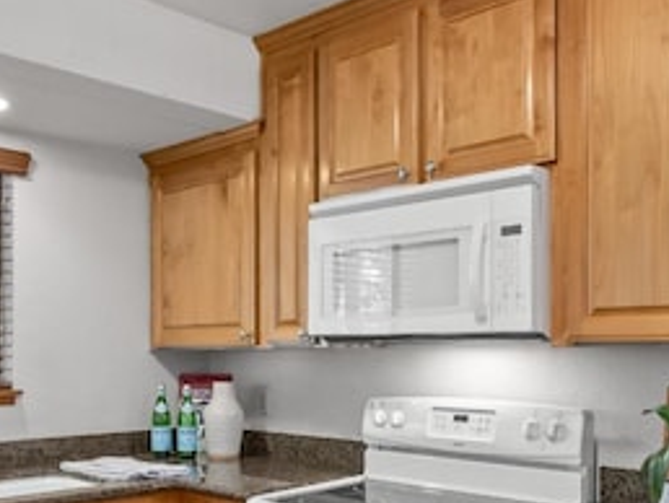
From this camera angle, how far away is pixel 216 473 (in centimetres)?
280

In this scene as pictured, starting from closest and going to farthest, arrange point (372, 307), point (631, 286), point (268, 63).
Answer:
point (631, 286), point (372, 307), point (268, 63)

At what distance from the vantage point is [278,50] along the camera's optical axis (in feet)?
9.49

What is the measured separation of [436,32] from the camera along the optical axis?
2.48m

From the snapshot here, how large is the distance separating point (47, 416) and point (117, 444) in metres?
0.32

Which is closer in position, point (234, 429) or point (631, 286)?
point (631, 286)

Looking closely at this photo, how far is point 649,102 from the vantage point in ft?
6.77

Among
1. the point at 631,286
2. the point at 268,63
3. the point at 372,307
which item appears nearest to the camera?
the point at 631,286

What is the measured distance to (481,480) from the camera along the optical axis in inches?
95.7

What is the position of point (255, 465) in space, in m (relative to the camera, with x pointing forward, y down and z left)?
(2.99, 0.78, 0.29)

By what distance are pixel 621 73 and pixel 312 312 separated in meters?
1.06

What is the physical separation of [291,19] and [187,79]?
40 centimetres

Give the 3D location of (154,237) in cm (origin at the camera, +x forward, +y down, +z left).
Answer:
(339, -5, 73)

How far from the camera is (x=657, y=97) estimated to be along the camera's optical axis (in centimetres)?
205

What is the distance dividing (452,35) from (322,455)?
1494 mm

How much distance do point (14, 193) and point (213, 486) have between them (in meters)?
1.31

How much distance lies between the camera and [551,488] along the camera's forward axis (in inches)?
90.1

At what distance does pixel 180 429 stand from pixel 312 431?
0.53 meters

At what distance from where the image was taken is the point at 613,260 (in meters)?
2.08

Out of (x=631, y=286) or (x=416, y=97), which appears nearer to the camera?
(x=631, y=286)

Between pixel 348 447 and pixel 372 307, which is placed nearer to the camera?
pixel 372 307

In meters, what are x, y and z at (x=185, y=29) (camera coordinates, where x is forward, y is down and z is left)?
(2.72, -0.69, 0.48)

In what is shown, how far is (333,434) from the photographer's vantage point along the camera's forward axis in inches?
119
